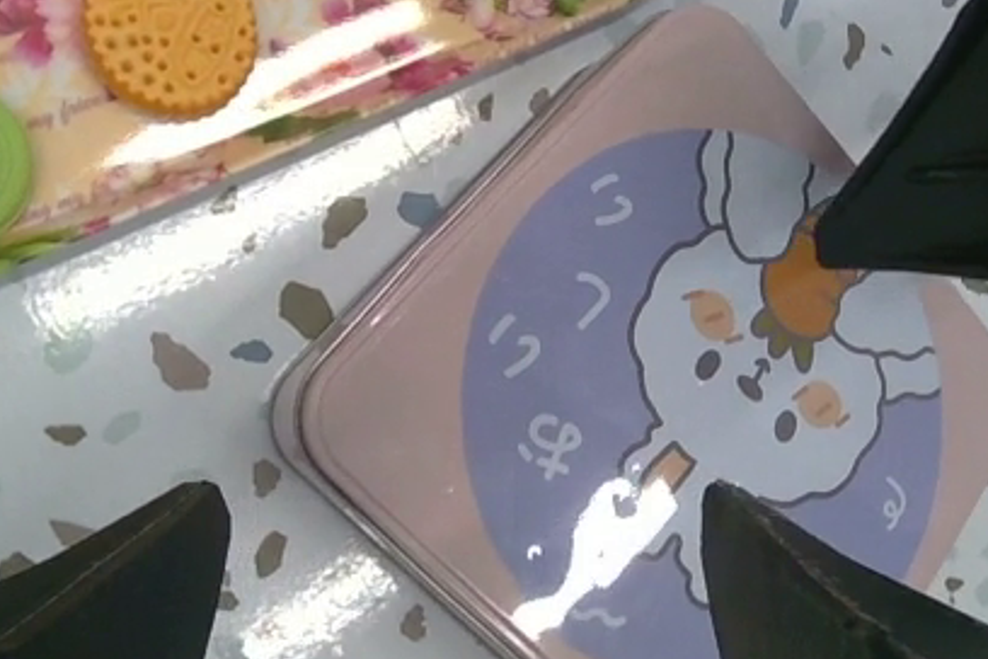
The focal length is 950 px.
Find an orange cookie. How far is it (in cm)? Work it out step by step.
Pixel: (165, 13)
Edge pixels: (85, 29), (255, 29)
Span in the image = 255 - 85 = 170 px
True span ≈ 4.5 cm
Distance from the camera = focal length × true span / span in the image = 950 × 4.5 / 170 = 25.1 cm
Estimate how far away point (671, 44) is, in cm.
27.3
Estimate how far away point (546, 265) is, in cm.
25.3
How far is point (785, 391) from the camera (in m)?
0.277
